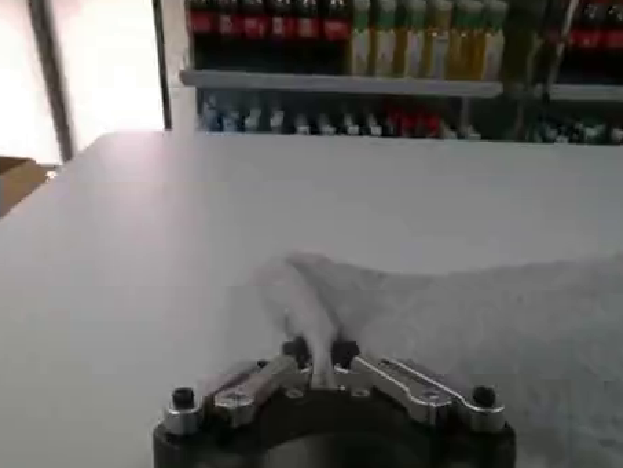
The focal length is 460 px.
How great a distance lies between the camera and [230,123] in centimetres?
134.0

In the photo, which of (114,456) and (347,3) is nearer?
(114,456)

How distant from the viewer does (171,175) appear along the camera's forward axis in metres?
0.434

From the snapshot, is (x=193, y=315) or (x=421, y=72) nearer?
(x=193, y=315)

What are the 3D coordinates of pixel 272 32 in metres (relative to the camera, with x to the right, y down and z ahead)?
(-0.103, -0.535, 1.203)

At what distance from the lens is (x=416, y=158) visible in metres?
0.511

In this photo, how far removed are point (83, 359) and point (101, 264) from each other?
9.0cm

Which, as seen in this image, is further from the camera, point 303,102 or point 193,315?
point 303,102

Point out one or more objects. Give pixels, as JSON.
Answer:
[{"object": "grey cloth", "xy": [497, 339]}]

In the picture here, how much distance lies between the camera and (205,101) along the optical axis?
1.526m

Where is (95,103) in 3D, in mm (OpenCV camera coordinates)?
(-931, -560, 1911)

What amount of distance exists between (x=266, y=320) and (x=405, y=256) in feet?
0.396

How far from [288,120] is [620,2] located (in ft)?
3.117

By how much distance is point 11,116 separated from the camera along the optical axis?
1.928 m

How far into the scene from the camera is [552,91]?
4.249 ft

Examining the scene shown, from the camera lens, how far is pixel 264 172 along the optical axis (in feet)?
1.486

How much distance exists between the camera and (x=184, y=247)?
324mm

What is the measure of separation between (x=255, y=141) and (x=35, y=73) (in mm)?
1796
